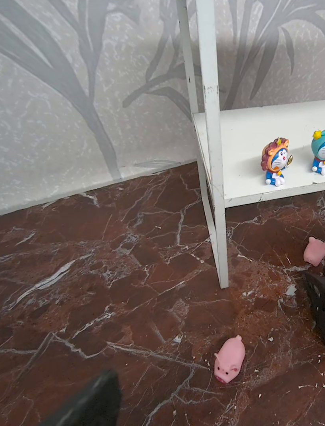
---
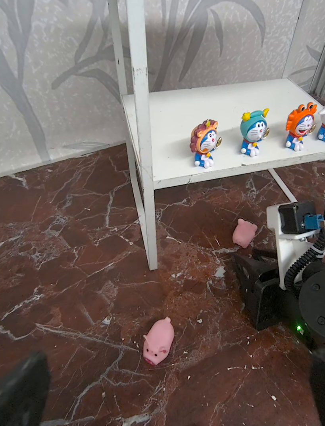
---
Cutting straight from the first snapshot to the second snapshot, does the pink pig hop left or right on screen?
left

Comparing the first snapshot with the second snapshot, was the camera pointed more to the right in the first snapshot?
no

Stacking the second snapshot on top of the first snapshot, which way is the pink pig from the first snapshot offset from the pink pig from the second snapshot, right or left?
right

